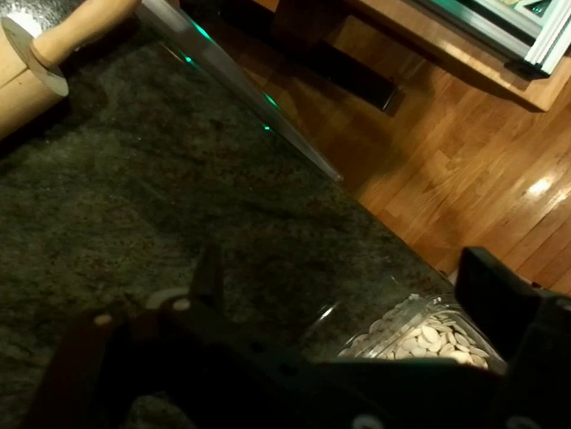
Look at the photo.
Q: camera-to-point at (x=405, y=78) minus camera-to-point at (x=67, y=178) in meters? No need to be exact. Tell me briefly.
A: By about 0.9 m.
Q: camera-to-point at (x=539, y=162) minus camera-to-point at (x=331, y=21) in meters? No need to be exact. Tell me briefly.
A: By about 0.7 m.
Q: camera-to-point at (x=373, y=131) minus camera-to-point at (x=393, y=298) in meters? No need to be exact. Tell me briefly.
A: By about 0.9 m.
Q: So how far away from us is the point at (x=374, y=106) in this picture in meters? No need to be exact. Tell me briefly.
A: I'd say 1.3 m.
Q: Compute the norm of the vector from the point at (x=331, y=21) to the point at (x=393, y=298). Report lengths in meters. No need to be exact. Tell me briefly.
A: That's roughly 0.5 m.
